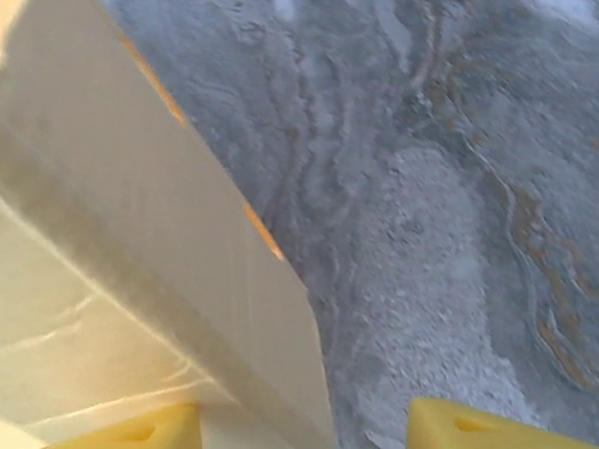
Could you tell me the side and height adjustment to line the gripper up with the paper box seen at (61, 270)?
0.029m left and 0.038m up to line up with the paper box.
